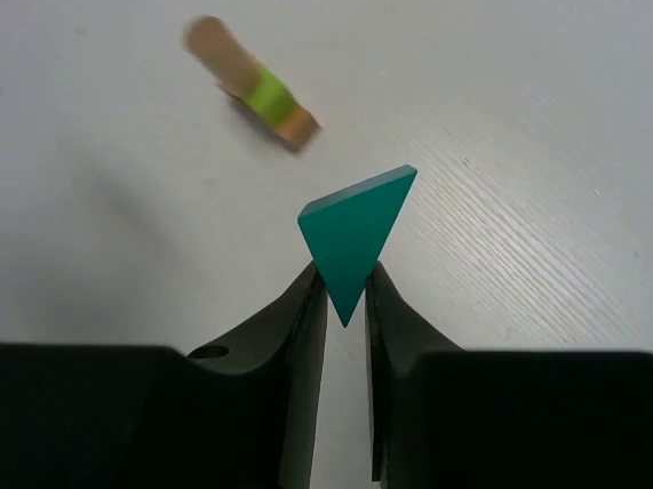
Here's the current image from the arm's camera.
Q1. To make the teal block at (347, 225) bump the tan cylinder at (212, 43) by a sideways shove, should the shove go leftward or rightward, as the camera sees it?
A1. Leftward.

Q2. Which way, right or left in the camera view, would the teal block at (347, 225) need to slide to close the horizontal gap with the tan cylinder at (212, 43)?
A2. Left.

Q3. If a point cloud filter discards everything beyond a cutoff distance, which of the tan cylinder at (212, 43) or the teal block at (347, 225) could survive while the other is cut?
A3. The teal block.

